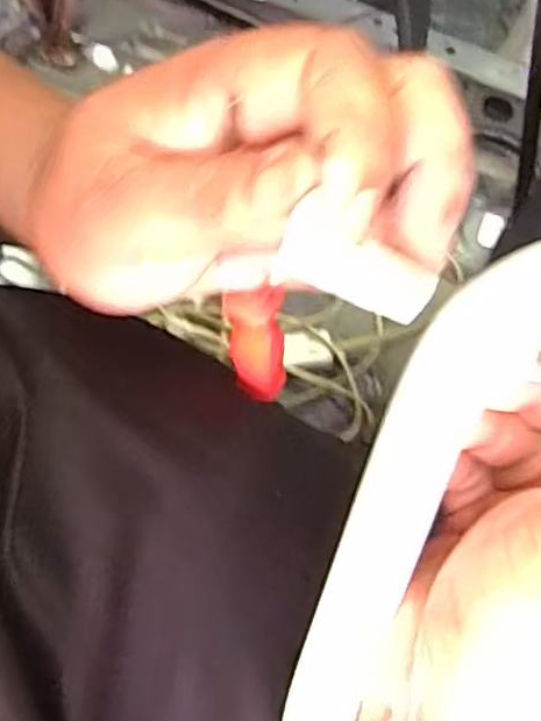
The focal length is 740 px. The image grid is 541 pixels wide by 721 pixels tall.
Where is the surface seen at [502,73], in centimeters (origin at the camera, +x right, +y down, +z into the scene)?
(31.9, -39.5, 96.5)

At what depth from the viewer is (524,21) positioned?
116.5 centimetres

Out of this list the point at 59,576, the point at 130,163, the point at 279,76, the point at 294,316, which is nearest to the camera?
the point at 279,76

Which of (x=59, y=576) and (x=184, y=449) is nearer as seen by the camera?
(x=59, y=576)

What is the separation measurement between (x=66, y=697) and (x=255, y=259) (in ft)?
0.410

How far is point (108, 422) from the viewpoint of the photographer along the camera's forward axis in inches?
9.94

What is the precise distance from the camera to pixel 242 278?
21.9 cm

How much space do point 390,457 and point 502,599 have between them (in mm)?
45

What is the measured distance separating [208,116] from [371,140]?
4.7 cm

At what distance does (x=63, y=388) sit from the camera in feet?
0.832

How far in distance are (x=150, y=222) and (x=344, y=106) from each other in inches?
2.32

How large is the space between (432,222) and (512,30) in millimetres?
1173

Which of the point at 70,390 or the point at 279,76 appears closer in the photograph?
the point at 279,76

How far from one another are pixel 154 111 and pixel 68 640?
0.142m

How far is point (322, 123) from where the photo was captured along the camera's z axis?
163 mm

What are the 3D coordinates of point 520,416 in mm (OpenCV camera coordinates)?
(78, 17, 229)

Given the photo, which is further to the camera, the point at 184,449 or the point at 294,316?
the point at 294,316

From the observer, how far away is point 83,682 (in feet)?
0.695

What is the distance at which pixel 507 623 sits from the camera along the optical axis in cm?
17.6

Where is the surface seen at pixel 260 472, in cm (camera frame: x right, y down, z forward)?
(-0.3, 4.0, 27.7)

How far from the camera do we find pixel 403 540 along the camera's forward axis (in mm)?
207

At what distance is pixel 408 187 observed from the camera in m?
0.172

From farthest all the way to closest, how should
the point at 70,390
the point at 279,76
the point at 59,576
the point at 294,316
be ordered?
the point at 294,316 → the point at 70,390 → the point at 59,576 → the point at 279,76
